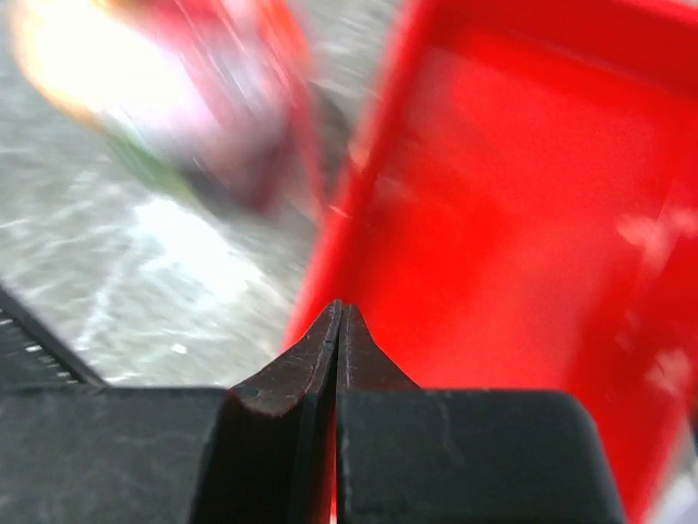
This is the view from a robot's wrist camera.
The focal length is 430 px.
The scene depth at the point at (x=558, y=249) is 14.9 inches.
Of the point at (x=659, y=249) and the point at (x=83, y=22), the one farther from the camera is the point at (x=659, y=249).
Along the camera's viewing axis, the point at (x=603, y=164) is 14.7 inches out.
The camera sees the point at (x=303, y=219) at a depth of 15.4 inches.
The distance between the camera and the point at (x=656, y=289) comes out to 14.3 inches.
